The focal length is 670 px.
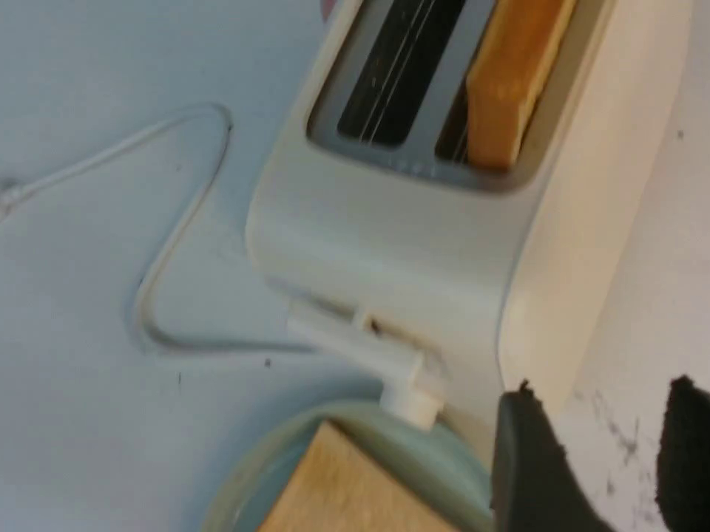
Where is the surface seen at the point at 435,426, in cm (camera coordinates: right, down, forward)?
(4.4, 8.8, 36.8)

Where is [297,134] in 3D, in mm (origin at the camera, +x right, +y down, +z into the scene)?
(-23, -53, 272)

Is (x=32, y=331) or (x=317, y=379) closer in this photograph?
(x=317, y=379)

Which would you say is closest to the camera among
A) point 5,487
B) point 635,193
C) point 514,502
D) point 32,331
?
point 514,502

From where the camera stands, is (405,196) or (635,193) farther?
(635,193)

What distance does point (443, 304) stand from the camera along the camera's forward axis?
9.06 inches

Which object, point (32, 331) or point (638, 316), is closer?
point (638, 316)

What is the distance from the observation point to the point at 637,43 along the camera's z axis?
26.3cm

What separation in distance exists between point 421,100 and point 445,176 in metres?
0.04

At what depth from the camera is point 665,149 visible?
15.82 inches

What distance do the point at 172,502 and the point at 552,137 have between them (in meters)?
0.32

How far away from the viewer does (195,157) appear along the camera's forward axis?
1.697ft

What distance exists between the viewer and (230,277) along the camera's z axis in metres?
0.46

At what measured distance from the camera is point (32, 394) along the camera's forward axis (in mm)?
479

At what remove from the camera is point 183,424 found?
16.94 inches

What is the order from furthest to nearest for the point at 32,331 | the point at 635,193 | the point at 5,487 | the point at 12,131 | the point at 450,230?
the point at 12,131
the point at 32,331
the point at 5,487
the point at 635,193
the point at 450,230

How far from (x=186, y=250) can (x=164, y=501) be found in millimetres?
173

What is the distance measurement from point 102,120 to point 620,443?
0.47 m

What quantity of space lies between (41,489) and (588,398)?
1.161 ft

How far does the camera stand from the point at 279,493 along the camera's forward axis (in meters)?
0.37

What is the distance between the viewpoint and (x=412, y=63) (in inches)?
10.87

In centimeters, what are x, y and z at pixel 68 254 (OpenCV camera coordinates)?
(-22.4, -0.9, 52.1)

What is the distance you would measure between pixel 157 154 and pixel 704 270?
0.39m
